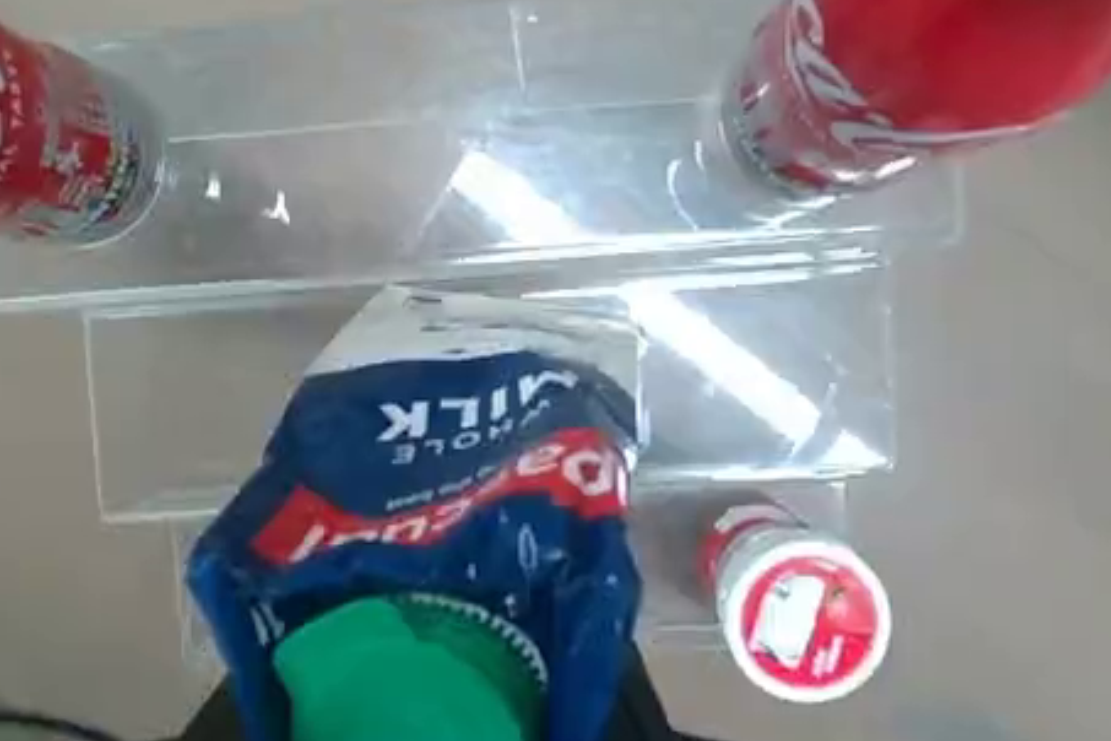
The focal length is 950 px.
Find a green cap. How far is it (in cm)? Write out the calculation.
Pixel: (415, 693)
Opposite edges: (293, 729), (538, 729)
Size in pixels = 538 - 293 = 245 px
Real size ≈ 2.6 cm
Depth = focal length * real size / size in pixels = 950 * 2.6 / 245 = 10.1 cm
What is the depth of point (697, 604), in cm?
42.7
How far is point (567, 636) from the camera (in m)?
0.102
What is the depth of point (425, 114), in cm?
27.2
